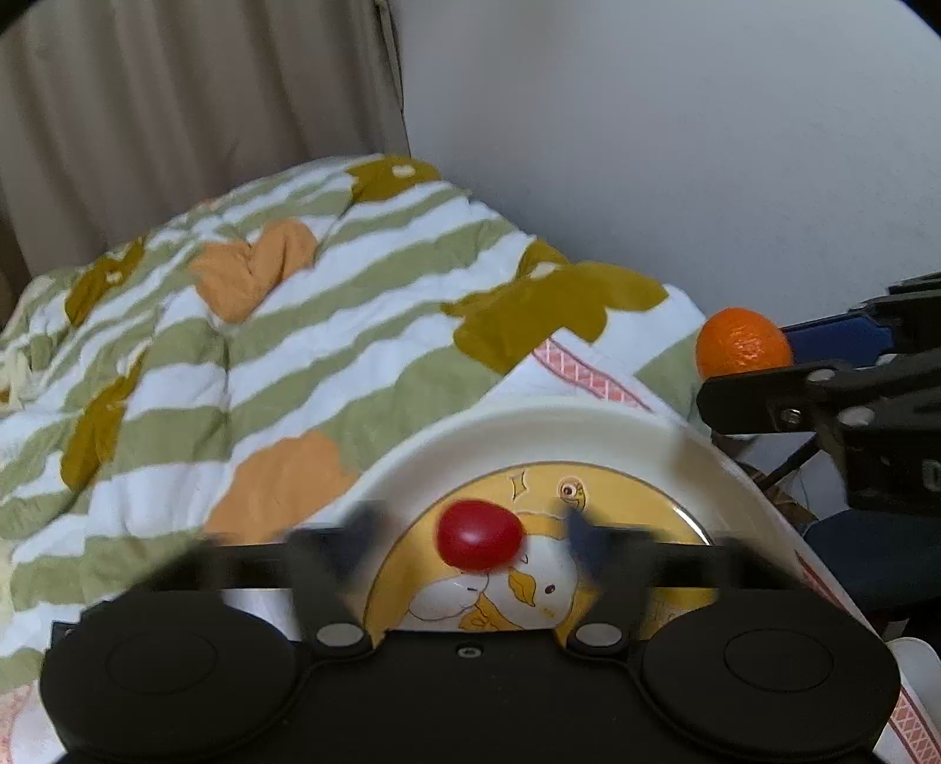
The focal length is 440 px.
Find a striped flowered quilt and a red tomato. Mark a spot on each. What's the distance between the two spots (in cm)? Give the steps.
Striped flowered quilt: pixel (220, 375), depth ≈ 49.6 cm
Red tomato: pixel (478, 537), depth ≈ 16.2 cm
Offset in the image plane ≈ 33.5 cm
Depth offset = 49.6 - 16.2 = 33.4 cm
Distance = sqrt(offset in the image plane^2 + depth offset^2) = sqrt(33.5^2 + 33.4^2) = 47.3 cm
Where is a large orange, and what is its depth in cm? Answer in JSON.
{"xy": [736, 341], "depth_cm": 11.8}
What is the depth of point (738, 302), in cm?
56.8
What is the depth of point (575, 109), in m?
0.599
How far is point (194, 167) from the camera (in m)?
0.834
